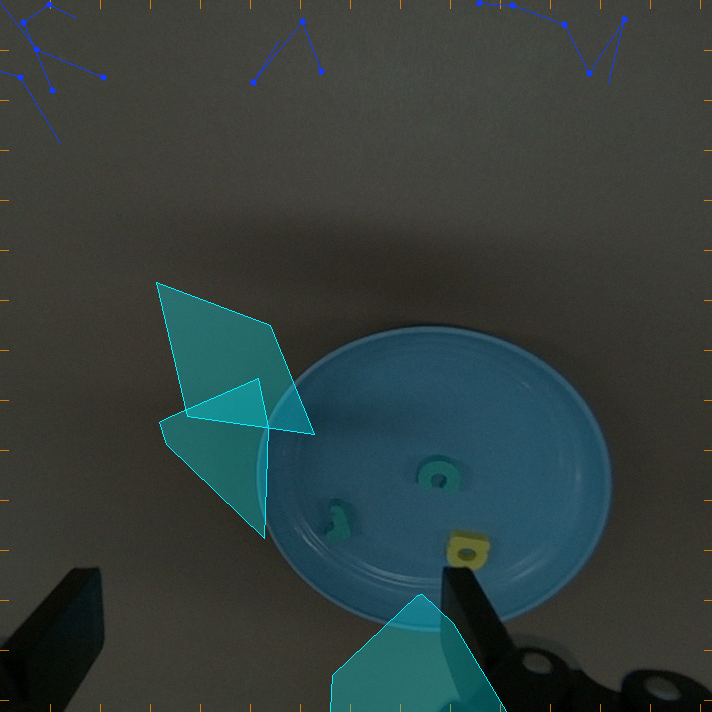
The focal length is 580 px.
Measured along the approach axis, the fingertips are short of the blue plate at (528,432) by 16.5 cm.
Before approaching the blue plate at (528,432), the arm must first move 13.5 cm to the right and 0.8 cm up.
